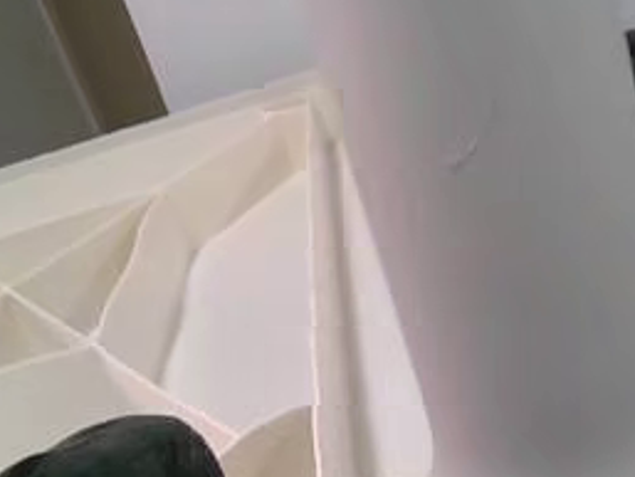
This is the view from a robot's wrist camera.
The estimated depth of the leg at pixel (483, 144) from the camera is 10.8 centimeters.
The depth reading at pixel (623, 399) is 11.6 centimeters.
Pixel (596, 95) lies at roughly 11.0 centimeters from the camera.
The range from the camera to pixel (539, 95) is 10.7 centimeters.
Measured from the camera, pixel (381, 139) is 11.3 centimeters away.
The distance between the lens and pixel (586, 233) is 11.1 centimeters.
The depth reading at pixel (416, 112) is 11.0 centimeters.
